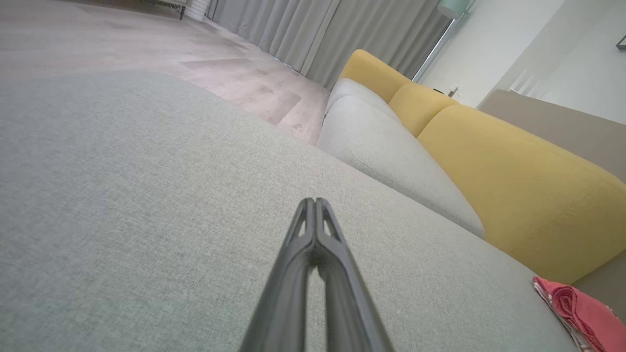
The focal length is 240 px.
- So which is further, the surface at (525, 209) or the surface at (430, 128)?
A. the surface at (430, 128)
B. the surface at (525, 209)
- A.
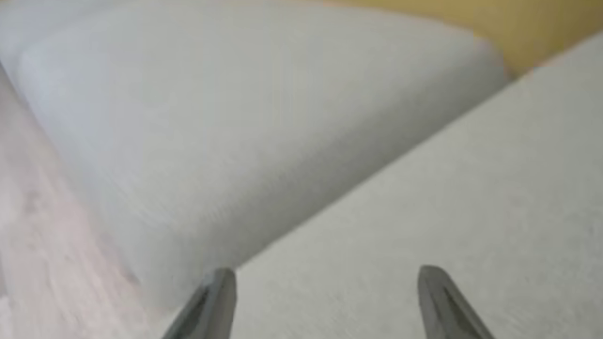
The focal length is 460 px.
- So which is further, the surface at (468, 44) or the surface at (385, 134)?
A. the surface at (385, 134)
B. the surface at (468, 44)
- B.
